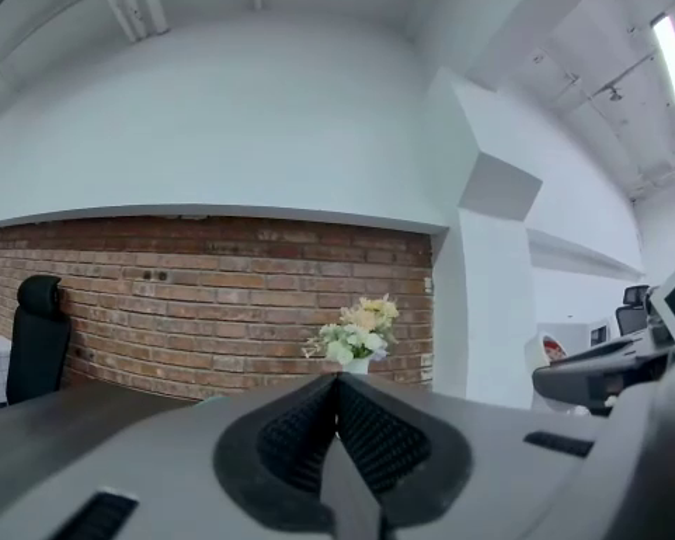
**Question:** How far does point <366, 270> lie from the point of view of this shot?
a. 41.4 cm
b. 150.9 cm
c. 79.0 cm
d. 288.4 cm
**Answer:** c

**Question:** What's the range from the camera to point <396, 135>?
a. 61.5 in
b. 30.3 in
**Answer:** b

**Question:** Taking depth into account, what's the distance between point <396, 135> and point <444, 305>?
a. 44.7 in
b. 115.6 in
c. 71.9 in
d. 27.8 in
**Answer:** d

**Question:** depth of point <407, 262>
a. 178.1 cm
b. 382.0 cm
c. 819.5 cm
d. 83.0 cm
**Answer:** d

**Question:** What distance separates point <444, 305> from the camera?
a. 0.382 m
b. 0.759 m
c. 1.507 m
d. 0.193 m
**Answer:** b

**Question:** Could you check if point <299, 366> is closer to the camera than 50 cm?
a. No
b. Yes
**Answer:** a

